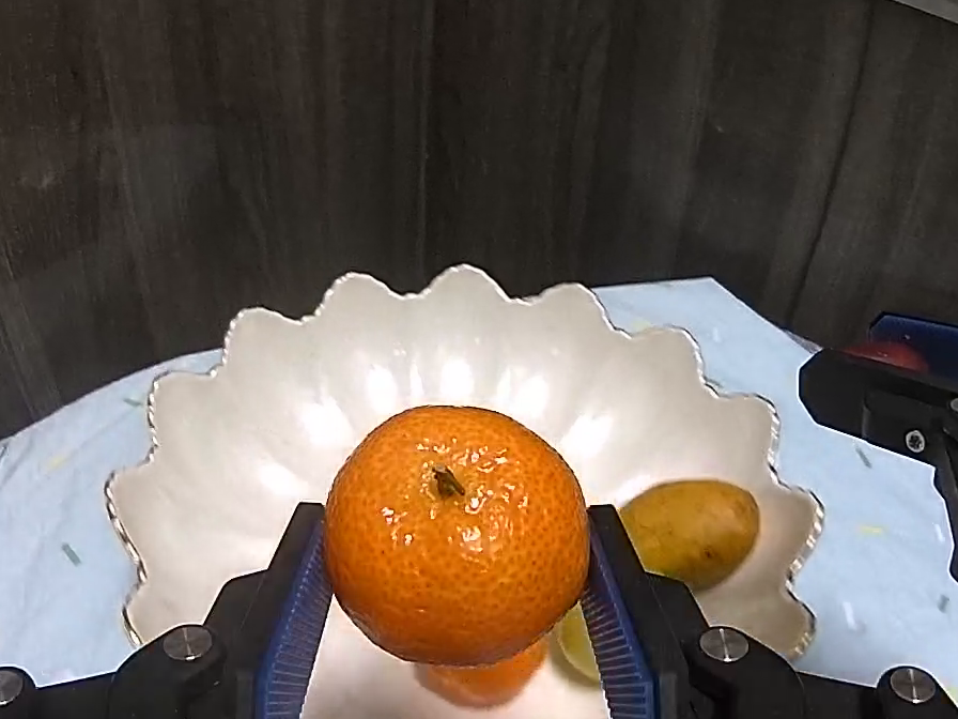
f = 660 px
Input: Please check if the mandarin at pixel column 452, row 511's width goes beyond 70 mm. (Y/N)
Output: N
Input: Depth of the white scalloped bowl from the viewer? In millimetres, please.
Output: 296 mm
